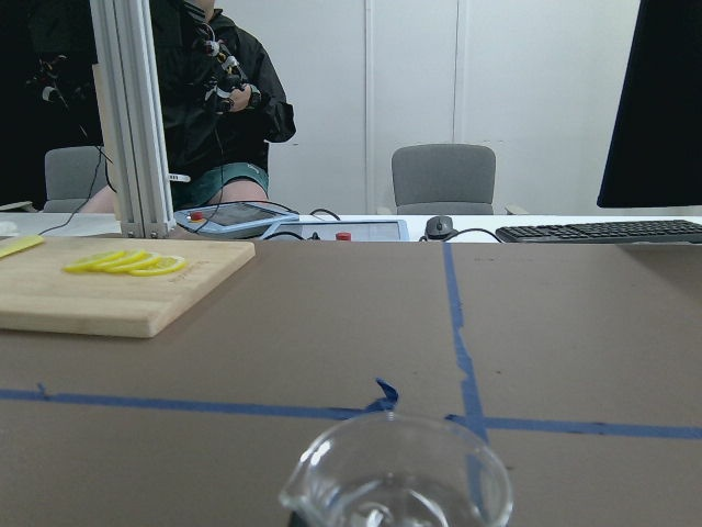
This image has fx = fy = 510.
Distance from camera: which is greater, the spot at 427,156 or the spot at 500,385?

The spot at 427,156.

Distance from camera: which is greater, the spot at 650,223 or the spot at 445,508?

The spot at 650,223.

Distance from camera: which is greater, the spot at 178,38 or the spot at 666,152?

The spot at 178,38.

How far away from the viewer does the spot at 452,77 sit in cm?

240.5cm.

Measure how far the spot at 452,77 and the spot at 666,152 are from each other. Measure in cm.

188.3cm.

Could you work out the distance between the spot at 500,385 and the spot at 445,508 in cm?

13.2cm.

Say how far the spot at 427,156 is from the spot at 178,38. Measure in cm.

118.4cm.

